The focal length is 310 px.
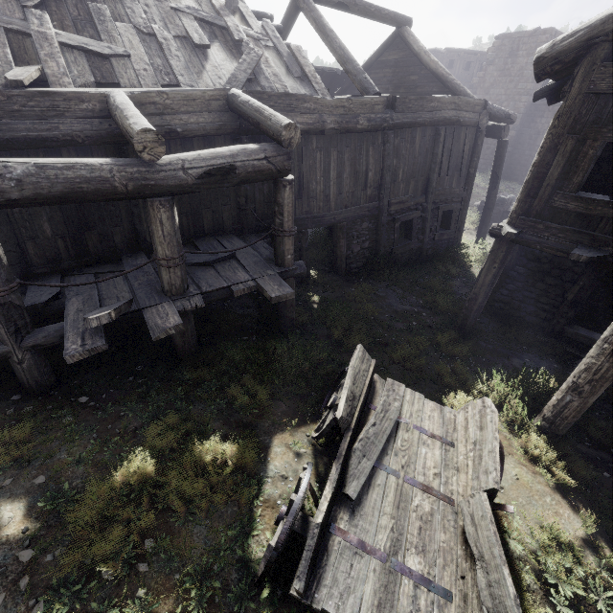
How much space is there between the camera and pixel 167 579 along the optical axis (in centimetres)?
314

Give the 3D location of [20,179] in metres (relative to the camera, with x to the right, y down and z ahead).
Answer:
(-3.55, -1.58, 3.81)

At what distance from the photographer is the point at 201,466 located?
404 centimetres

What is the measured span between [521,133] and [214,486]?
35.2 metres

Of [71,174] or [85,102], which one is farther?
[85,102]

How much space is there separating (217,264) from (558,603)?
23.3 feet

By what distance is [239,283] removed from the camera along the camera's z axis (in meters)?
6.01

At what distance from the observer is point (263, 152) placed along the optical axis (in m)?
5.27

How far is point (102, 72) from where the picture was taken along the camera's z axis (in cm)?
618

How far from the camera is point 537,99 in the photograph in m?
7.23

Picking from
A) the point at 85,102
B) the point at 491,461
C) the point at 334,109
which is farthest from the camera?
the point at 334,109

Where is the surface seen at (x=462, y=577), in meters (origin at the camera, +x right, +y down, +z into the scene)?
(1.51, 2.62, 2.97)

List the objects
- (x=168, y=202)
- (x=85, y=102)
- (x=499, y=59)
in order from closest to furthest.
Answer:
(x=168, y=202) → (x=85, y=102) → (x=499, y=59)

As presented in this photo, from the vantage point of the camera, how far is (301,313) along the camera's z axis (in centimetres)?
825

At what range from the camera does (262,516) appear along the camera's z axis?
146 inches

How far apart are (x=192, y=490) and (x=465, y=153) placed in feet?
43.5

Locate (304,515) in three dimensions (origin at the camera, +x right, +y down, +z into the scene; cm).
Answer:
(-3, 233, 341)

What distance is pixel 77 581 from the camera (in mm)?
3027

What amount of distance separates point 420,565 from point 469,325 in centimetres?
650

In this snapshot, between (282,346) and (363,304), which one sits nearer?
(282,346)

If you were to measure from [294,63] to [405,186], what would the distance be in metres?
5.02

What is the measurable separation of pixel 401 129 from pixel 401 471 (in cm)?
961

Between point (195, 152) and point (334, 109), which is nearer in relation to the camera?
point (195, 152)
